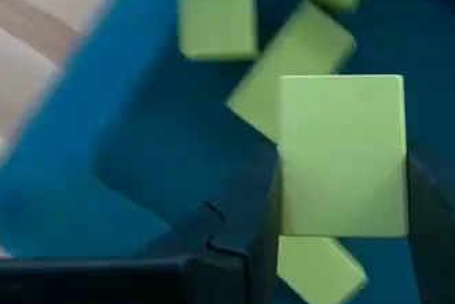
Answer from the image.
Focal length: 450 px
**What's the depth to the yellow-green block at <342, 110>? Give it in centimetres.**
10.3 centimetres

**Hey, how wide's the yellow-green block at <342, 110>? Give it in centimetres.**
2.8 centimetres

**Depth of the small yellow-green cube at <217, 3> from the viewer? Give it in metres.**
0.182 metres

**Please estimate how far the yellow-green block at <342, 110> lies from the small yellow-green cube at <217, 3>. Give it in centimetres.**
9.8 centimetres

